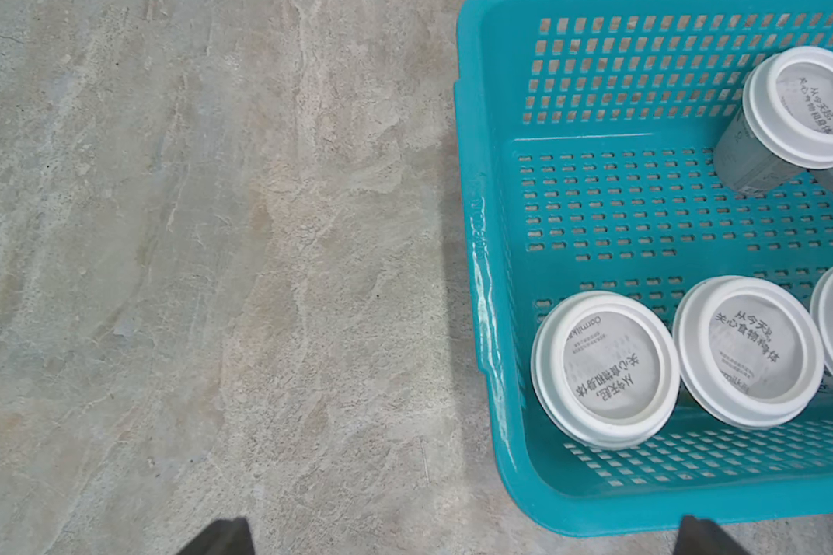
In gripper-forward terms, how far away is the teal basket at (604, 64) from the tips, in mm?

275 millimeters.

Which way should you move, and how far in each direction, so you point directly at the teal basket, in mm?

85 millimeters right; 31 millimeters up.

